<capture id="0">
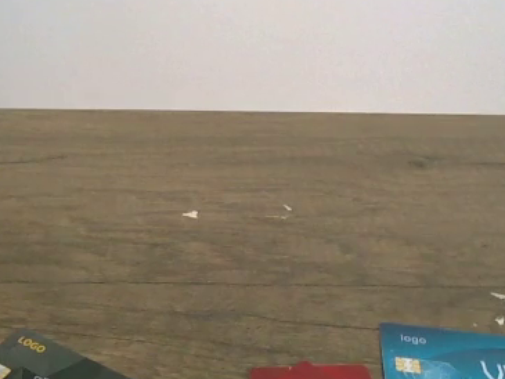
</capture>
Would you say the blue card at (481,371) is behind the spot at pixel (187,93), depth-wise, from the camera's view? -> no
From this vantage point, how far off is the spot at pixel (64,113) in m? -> 0.469 m
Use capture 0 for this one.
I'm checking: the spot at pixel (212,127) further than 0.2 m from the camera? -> yes
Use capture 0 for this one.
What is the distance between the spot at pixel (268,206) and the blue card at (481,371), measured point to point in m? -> 0.159 m
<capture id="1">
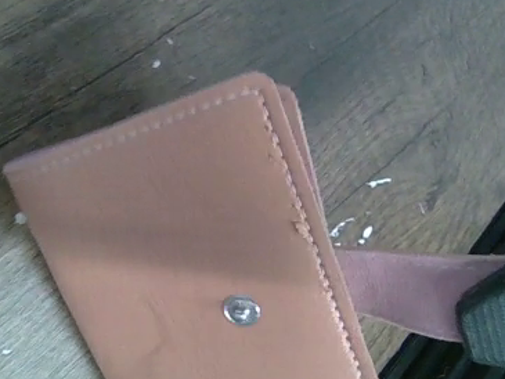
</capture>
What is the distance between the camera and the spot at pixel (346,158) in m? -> 0.231 m
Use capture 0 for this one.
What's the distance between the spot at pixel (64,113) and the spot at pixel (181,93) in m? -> 0.105 m
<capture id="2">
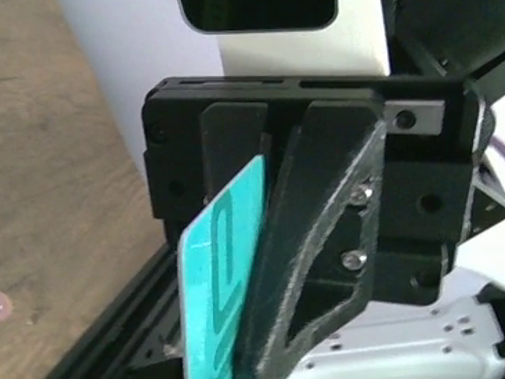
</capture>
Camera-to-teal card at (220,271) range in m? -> 0.093 m
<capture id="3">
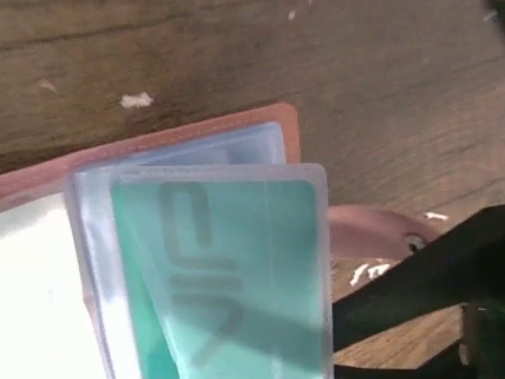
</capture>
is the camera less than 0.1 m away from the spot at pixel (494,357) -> no
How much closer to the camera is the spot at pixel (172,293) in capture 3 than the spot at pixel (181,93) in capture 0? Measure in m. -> 0.330 m
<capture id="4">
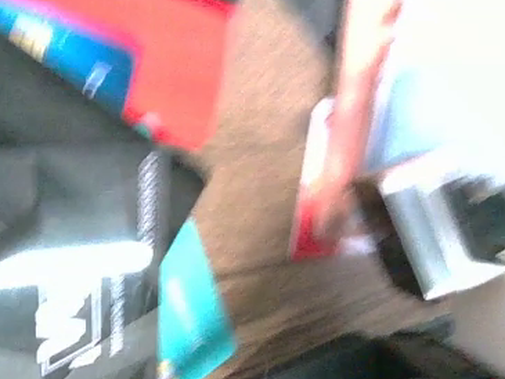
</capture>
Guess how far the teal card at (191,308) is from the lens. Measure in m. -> 0.159 m
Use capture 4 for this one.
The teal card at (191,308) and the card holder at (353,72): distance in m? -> 0.091 m
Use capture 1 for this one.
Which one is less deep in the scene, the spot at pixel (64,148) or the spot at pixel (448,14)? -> the spot at pixel (64,148)
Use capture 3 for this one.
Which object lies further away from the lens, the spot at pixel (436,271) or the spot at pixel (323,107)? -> the spot at pixel (323,107)
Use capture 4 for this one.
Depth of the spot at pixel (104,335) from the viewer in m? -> 0.141 m
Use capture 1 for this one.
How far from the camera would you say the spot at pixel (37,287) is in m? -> 0.147 m
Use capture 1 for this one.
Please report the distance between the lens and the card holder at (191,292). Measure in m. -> 0.133 m
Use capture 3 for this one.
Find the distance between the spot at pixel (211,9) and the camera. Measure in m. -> 0.161 m
